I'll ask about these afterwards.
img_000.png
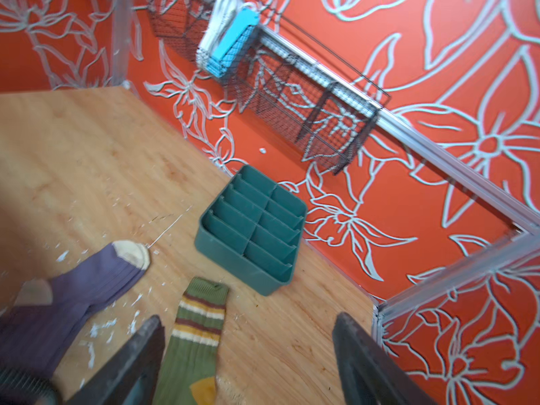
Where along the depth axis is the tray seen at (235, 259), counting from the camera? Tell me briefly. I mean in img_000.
It's about 48.7 centimetres away.
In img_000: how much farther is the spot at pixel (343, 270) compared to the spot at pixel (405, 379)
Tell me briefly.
About 68.9 centimetres further away.
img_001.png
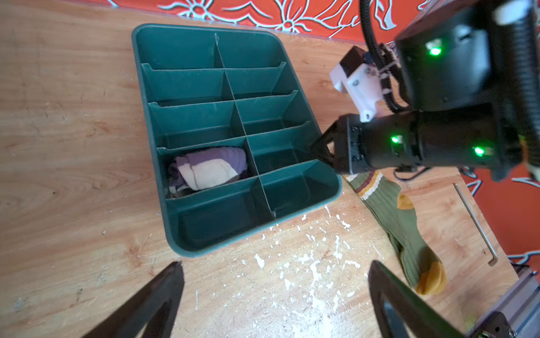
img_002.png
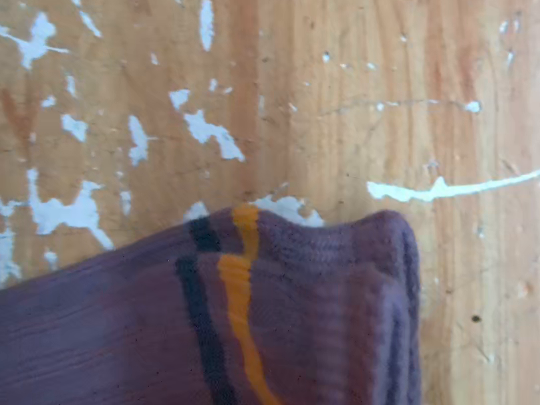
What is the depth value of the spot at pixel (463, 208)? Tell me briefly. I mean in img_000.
Estimated at 55.8 centimetres.
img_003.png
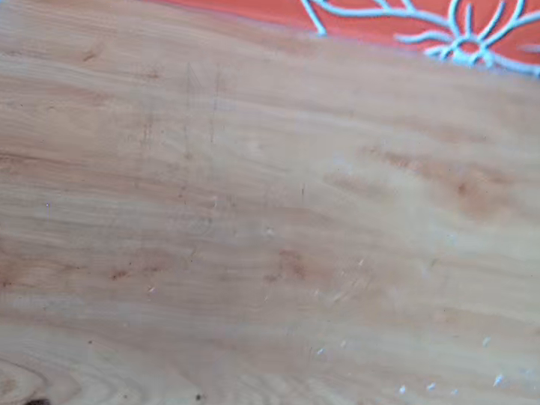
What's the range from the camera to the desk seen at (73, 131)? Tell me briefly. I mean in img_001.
Its depth is about 26.8 centimetres.
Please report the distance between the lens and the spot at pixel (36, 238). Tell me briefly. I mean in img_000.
It's 37.4 centimetres away.
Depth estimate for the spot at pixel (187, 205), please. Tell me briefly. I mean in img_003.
The depth is 36.8 centimetres.
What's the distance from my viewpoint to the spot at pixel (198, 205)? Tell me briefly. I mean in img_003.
About 37.0 centimetres from the camera.
